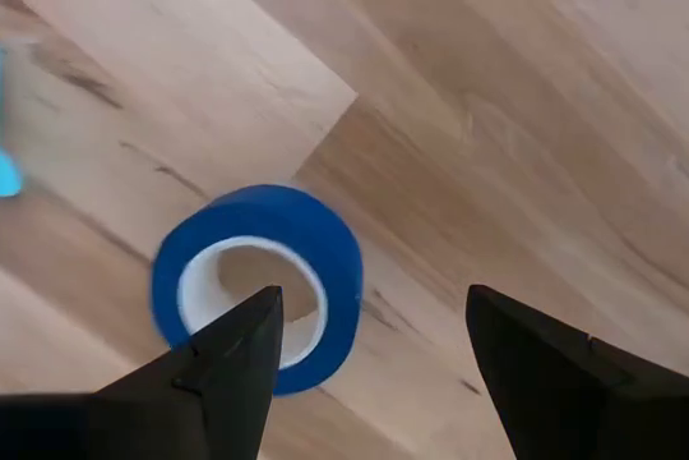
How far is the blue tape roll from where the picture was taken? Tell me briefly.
The estimated depth of the blue tape roll from the camera is 11.3 cm.
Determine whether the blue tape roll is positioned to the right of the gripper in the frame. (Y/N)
N
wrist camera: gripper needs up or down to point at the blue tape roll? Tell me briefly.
In the gripper's camera frame, the direction toward the blue tape roll is up.
